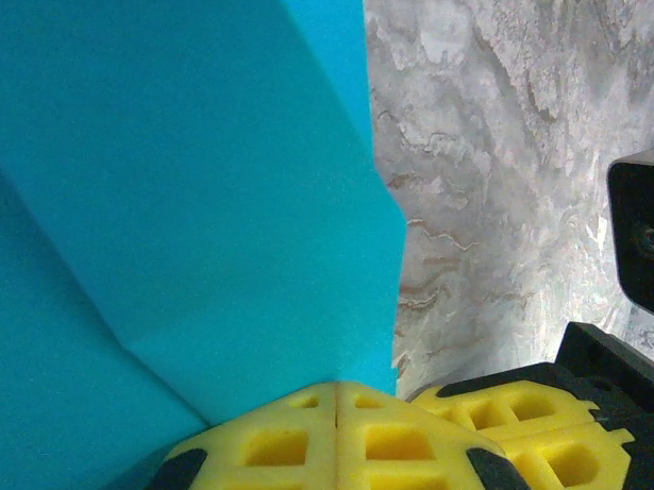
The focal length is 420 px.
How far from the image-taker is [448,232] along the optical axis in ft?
0.399

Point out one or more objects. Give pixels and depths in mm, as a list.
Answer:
- paper (195, 185): 57 mm

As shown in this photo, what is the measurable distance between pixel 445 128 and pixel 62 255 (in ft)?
0.306

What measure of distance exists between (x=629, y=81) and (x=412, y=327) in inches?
9.43

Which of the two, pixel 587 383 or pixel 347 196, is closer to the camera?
pixel 347 196

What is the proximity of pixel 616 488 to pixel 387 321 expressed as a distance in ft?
0.183

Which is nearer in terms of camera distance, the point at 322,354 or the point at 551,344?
the point at 322,354

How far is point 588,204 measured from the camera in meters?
0.236

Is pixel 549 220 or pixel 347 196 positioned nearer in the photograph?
pixel 347 196

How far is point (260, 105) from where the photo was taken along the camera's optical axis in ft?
0.203

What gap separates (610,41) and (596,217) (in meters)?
0.100

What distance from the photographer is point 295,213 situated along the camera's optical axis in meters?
0.071

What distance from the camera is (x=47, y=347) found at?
0.049 meters

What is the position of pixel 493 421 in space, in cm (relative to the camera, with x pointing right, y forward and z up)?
(4.4, 11.0, -4.7)

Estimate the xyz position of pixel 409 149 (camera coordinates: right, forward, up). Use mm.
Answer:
(20, 100, 23)

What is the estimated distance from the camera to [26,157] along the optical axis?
0.043 meters

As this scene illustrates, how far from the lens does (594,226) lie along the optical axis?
258 millimetres

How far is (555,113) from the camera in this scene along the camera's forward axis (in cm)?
16.8
